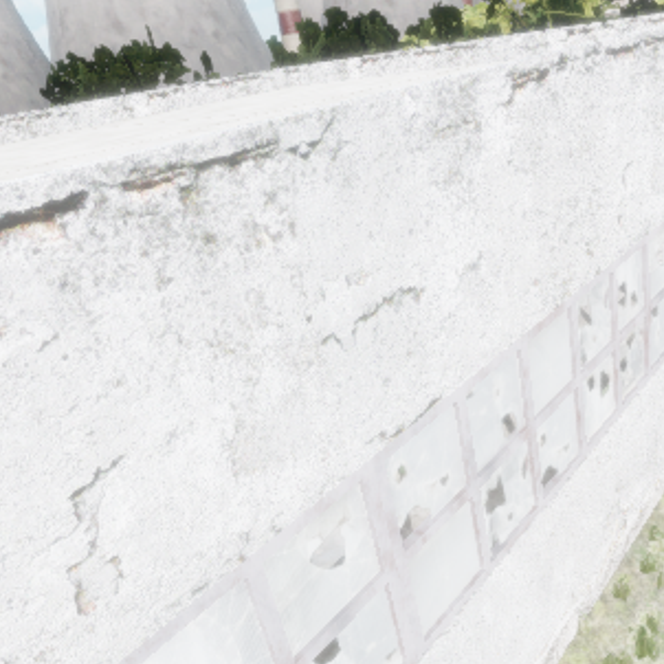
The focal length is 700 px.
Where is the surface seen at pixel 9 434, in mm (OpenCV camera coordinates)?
(-1615, 544, 3970)

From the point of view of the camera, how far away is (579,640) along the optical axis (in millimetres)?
9740

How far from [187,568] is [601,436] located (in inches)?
276

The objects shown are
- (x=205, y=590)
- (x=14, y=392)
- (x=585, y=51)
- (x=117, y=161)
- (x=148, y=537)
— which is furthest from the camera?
(x=585, y=51)

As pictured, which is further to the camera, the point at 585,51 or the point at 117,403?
the point at 585,51

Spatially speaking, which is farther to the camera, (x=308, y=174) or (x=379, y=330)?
(x=379, y=330)

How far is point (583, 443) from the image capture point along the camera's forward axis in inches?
369

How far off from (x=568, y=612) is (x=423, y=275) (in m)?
6.21

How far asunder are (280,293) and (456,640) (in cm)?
460

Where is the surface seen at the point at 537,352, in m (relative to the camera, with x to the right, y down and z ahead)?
(5.74, 0.58, 18.83)

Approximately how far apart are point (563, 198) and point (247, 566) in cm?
548

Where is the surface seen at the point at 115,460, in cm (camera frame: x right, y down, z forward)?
(-123, 77, 439)

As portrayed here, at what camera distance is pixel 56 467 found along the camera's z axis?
4152 millimetres

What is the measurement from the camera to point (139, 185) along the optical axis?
14.3 ft

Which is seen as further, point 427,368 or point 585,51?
point 585,51

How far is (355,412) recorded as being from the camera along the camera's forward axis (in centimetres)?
584

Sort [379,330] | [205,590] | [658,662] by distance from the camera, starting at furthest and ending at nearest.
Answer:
[658,662]
[379,330]
[205,590]

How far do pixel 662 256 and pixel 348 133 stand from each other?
18.1m

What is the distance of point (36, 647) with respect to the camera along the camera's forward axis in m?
4.16

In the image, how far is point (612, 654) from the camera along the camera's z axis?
30.7ft

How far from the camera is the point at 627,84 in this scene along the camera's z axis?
29.5ft

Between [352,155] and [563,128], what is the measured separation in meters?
3.55

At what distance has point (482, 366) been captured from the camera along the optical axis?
717cm
